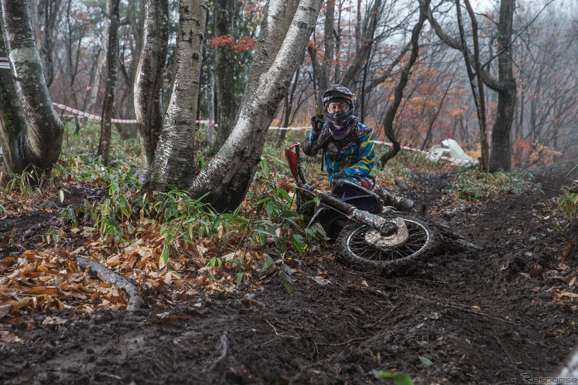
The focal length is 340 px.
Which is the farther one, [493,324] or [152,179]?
[152,179]

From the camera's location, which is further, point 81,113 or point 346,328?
point 81,113

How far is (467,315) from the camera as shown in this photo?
2.45 meters

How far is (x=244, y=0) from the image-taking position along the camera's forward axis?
1097 cm

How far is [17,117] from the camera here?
469 centimetres

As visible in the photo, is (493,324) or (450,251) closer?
(493,324)

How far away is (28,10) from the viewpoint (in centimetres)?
435

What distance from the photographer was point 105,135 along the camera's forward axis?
6761 mm

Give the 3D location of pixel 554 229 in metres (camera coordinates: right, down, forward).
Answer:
(2.97, 0.41, 3.86)

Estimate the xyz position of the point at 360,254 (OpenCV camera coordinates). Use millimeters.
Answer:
(744, 652, 3605)

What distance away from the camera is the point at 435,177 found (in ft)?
33.1

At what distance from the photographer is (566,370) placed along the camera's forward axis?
110 cm

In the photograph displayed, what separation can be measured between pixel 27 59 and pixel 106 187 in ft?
6.03

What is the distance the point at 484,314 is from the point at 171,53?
11.5 meters

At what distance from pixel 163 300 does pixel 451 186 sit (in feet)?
27.7

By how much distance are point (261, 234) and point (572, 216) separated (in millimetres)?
3070

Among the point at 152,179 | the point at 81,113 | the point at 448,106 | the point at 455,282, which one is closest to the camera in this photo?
the point at 455,282

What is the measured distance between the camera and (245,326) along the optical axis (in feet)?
6.87

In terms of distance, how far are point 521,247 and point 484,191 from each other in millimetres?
4821

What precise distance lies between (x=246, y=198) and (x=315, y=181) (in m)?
2.47

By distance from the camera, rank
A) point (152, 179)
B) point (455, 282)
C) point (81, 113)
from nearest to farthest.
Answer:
point (455, 282) < point (152, 179) < point (81, 113)

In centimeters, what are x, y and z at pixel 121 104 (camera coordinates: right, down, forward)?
(-844, -441, 1713)

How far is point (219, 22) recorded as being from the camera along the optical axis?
8.01m
